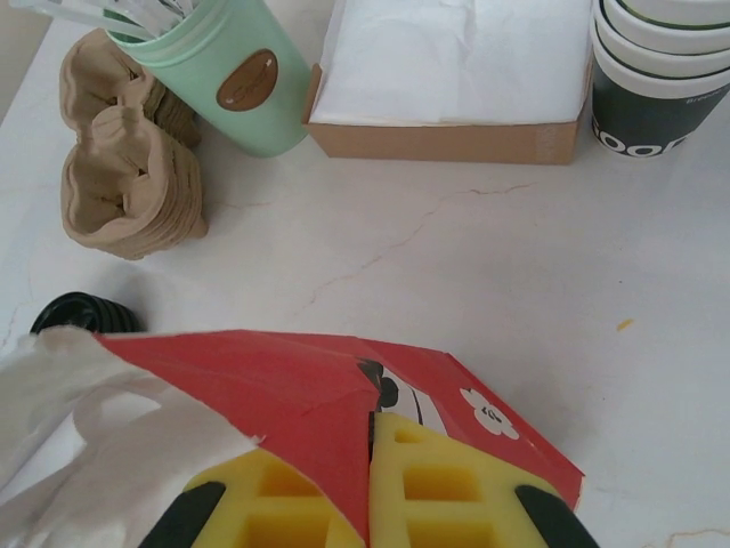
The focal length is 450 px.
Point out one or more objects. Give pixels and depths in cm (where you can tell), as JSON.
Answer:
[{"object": "pale green cup", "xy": [218, 69], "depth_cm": 32.7}, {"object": "paper bag", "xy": [264, 387]}]

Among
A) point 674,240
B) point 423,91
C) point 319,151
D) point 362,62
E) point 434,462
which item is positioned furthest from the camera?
point 319,151

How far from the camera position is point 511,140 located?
32.2cm

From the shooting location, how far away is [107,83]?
43.8cm

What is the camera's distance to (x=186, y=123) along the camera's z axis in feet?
1.420

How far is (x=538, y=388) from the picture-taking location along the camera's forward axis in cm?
30.6

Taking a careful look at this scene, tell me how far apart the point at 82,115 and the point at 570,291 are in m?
0.443

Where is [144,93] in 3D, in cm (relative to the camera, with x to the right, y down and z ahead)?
(-18.8, -15.6, 38.3)

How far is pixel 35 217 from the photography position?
21.04 inches

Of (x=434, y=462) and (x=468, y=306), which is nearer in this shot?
(x=434, y=462)

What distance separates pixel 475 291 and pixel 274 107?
0.740ft

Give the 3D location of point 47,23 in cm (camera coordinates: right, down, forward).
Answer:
(-49.6, -39.4, 69.9)

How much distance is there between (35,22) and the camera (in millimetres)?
690

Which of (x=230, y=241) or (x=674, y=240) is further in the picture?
(x=230, y=241)

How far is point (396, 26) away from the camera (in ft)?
1.202

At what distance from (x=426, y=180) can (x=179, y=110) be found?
0.240 metres

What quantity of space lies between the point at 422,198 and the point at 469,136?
0.064 meters

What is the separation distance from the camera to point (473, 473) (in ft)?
0.219
